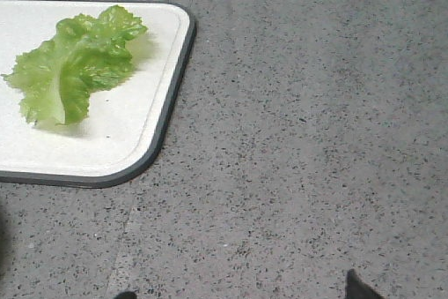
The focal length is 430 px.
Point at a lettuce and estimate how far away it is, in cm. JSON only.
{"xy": [85, 59], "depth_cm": 38.9}
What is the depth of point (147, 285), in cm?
28.1
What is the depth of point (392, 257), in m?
0.284
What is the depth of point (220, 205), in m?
0.316
